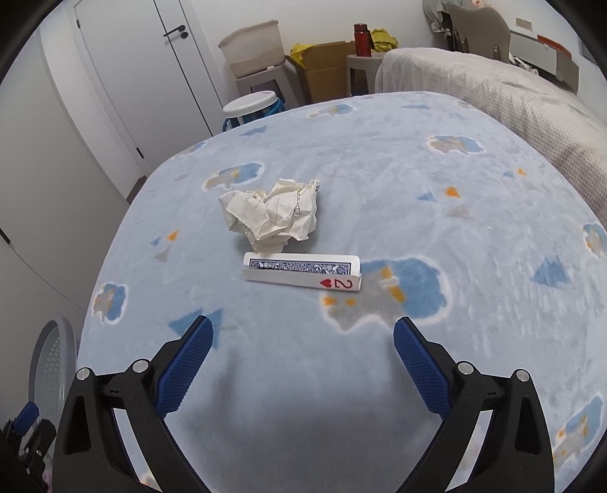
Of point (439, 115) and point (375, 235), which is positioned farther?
point (439, 115)

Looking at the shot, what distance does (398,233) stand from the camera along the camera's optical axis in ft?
0.56

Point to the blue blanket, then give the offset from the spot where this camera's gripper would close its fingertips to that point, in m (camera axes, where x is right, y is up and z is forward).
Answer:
[379,212], offset (0.063, 0.071, 0.058)

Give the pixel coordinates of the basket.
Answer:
[57,360]

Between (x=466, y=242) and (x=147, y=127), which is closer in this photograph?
(x=466, y=242)

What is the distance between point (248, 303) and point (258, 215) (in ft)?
0.21

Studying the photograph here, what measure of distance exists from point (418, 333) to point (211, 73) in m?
1.76

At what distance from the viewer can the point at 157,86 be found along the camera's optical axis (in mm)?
1070

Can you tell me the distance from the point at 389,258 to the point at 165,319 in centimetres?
18.9

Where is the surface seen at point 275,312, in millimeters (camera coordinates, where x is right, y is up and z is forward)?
(-19, -40, 155)

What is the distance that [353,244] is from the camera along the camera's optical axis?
174 millimetres

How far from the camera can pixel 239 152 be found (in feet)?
1.08

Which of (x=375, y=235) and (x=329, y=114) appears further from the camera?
(x=329, y=114)

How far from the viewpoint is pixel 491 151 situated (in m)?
0.21

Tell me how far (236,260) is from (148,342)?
111 mm

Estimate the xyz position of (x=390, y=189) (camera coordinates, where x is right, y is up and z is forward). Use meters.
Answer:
(0.081, 0.061, 0.202)

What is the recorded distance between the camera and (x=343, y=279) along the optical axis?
5.76 inches

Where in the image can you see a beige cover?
(493, 87)

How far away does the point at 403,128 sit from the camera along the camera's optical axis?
27.3 cm

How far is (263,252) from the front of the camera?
0.17m
